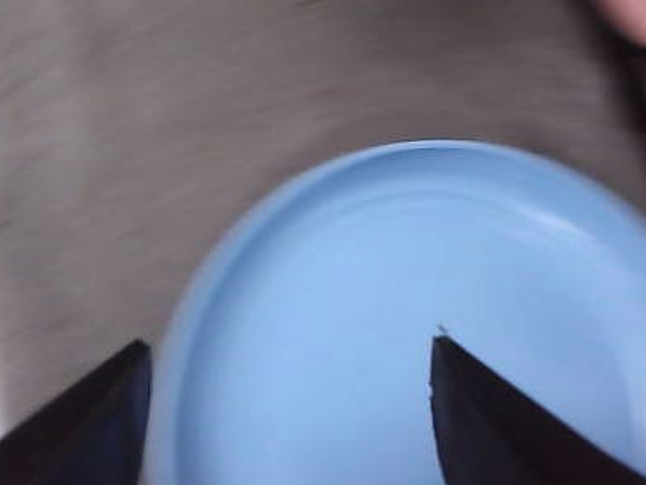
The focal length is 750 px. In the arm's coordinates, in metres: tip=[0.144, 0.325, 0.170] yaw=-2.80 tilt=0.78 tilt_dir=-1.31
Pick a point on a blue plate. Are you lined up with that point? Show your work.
Blue plate: at (293, 465)
Going straight down, the gripper lands at: (250, 438)
Error right in the image ≈ 0.015 m
Error up in the image ≈ -0.008 m
Image right, in the arm's axes = (cos(yaw), sin(yaw)) = (cos(-2.80), sin(-2.80)) = (-0.942, -0.335)
Image up, in the arm's axes = (-sin(yaw), cos(yaw)) = (0.335, -0.942)
Move = error right × image right + error up × image up = 0.015 × (-0.942, -0.335) + (-0.008) × (0.335, -0.942) = (-0.017, 0.003) m
Goal = tip + move = (0.144, 0.325) + (-0.017, 0.003) = (0.127, 0.328) m
Distance to move = √((-0.017)² + 0.003²) = 0.017 m
Lined up (within 0.02 m)? 0.017 < 0.02, so yes
